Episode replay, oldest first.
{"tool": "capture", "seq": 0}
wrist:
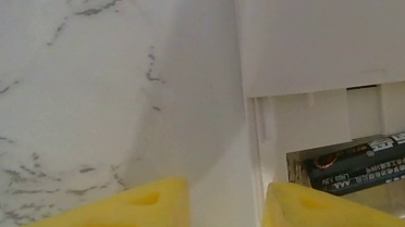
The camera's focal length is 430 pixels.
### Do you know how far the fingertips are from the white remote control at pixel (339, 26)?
0.045 meters away.

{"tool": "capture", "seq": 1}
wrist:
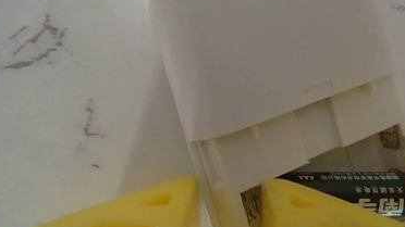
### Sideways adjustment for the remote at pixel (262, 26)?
Looks like 0.006 meters right.

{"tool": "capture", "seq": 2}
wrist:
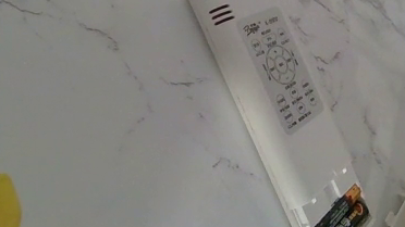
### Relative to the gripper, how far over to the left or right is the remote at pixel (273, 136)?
Looks like 0.019 meters right.

